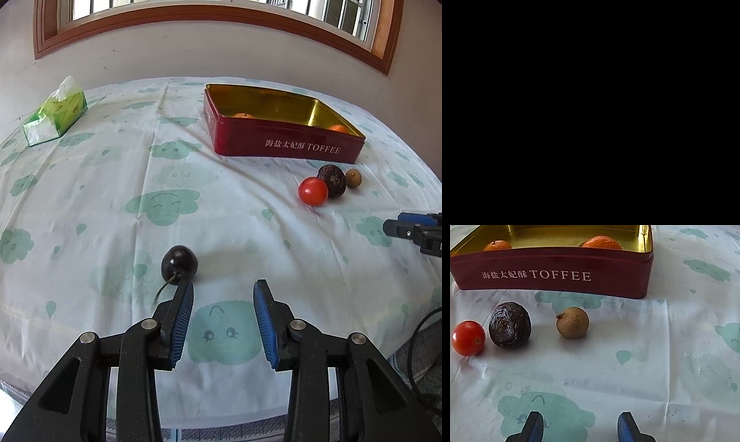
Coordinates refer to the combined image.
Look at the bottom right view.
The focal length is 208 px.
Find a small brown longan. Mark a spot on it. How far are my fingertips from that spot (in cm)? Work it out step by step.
Where the fingertips would meet: pixel (581, 421), depth ≈ 12.9 cm
Small brown longan: pixel (573, 322), depth ≈ 15.4 cm
Forward = object depth - fingertip depth = 15.4 - 12.9 = 2.5 cm
Right of the fingertips ≈ -0.6 cm
Down from the fingertips ≈ -6.8 cm
Distance = √(forward² + right² + down²) = √(2.5² + (-0.6)² + (-6.8)²) = 7.3 cm
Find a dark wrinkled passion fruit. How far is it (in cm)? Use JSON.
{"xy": [509, 329], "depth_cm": 15.5}
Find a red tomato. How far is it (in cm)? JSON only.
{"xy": [469, 338], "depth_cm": 15.2}
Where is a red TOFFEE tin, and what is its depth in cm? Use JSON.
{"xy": [554, 276], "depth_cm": 18.8}
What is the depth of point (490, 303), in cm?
20.2
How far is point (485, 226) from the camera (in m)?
0.240
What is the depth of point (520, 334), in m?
0.155
